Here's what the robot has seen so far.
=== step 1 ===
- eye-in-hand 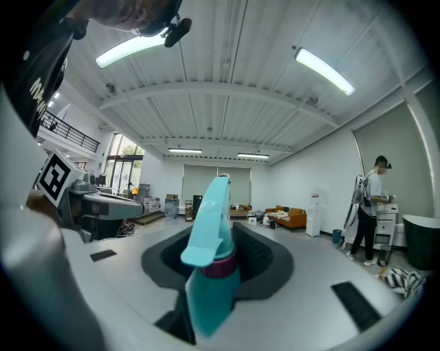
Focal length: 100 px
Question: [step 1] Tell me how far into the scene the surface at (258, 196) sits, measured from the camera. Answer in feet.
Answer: About 15.7 ft.

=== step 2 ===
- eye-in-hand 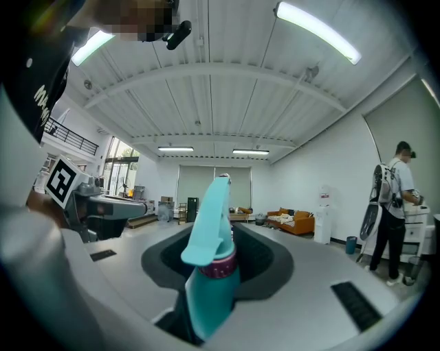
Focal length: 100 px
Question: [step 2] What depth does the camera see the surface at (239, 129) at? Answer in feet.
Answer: About 8.5 ft.

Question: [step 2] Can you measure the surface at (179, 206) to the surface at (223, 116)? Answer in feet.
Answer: About 12.6 ft.

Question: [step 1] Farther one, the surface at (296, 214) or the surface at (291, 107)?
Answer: The surface at (296, 214).

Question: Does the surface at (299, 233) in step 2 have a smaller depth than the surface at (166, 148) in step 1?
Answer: Yes.

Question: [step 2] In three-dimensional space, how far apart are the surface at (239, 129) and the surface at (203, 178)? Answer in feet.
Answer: About 9.0 ft.

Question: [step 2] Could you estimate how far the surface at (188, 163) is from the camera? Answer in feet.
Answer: About 15.3 ft.

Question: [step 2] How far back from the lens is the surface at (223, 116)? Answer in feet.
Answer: About 7.0 ft.

